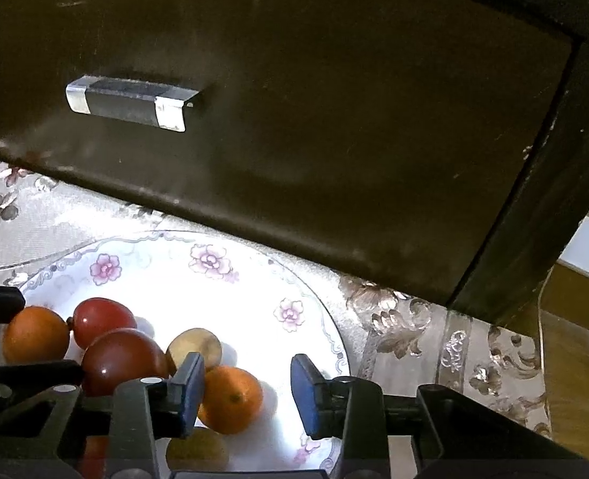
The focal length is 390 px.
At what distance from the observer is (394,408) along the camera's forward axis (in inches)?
3.39

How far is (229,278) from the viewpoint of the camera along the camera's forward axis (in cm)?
22.0

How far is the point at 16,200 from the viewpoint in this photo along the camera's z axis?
0.267 m

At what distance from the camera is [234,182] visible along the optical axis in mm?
243

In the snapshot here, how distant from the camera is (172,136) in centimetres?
23.4

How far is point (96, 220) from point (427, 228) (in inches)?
8.73

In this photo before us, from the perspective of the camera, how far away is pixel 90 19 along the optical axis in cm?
19.4

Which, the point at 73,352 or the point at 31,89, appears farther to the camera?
the point at 31,89

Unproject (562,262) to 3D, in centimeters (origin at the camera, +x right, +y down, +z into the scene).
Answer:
(49.0, 3.1, 60.3)

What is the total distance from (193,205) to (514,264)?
0.691 feet

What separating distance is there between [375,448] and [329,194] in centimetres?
17.5

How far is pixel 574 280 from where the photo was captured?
608 millimetres

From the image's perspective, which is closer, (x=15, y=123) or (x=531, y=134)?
(x=531, y=134)

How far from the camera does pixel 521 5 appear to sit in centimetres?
13.1

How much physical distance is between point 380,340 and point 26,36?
317mm

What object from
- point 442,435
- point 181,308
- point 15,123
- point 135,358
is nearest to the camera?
point 442,435

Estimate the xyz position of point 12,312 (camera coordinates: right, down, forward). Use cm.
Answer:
(-12.5, 3.1, 14.2)

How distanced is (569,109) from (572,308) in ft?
2.215

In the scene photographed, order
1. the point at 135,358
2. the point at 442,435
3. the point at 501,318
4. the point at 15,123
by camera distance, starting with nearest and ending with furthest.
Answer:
the point at 442,435, the point at 135,358, the point at 501,318, the point at 15,123

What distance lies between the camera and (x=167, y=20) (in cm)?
18.6

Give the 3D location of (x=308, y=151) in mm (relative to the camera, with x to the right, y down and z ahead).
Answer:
(8, -48, 215)

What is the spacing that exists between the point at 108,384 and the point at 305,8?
18.5 cm

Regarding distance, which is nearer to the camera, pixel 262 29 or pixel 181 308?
pixel 262 29
